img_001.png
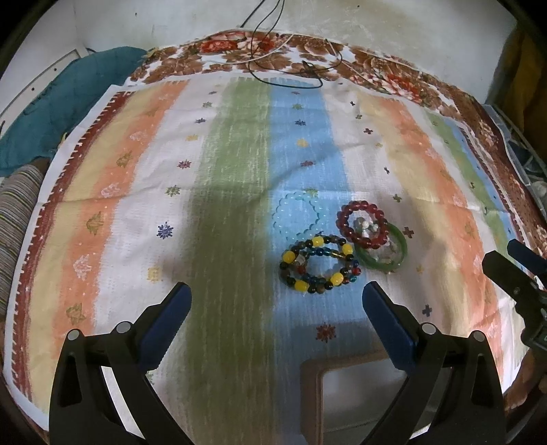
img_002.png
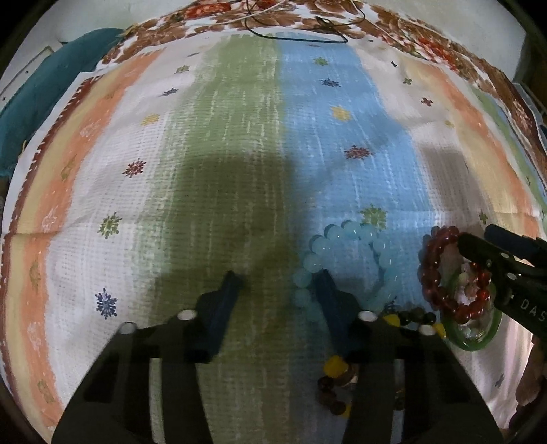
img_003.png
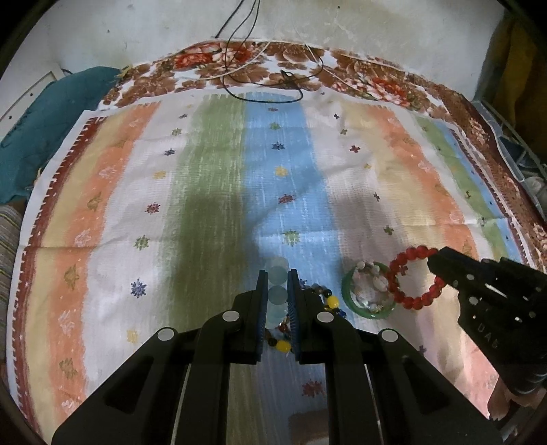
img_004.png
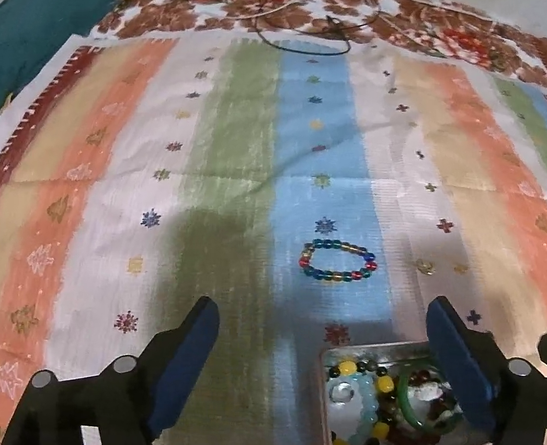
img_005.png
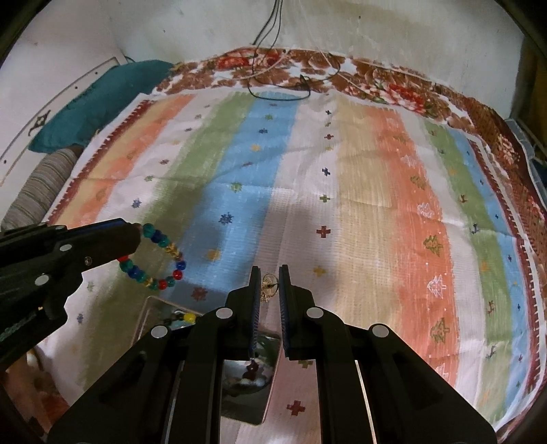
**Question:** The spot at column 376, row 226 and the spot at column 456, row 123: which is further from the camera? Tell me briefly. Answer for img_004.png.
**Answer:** Probably the spot at column 456, row 123.

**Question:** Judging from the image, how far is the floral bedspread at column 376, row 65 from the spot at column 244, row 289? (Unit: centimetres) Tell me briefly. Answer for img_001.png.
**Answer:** Looks like 83.6cm.

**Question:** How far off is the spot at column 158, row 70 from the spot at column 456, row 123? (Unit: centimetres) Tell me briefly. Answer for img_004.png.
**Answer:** 52.7cm or so.

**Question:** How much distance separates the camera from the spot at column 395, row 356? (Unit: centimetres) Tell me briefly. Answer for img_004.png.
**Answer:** Maybe 22.6cm.

